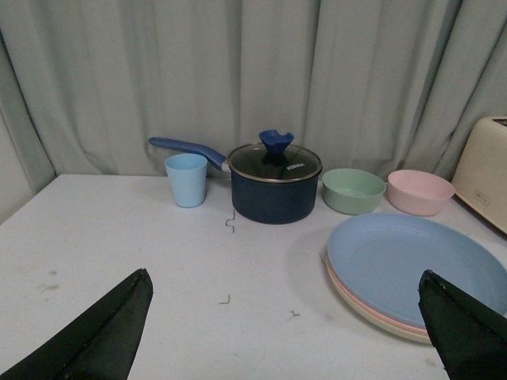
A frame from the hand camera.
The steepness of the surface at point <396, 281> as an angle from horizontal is 0 deg.
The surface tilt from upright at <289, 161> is 86 deg.
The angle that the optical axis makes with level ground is 29 deg.
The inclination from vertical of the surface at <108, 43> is 4 deg.
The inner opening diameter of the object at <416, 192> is 0.108 m.
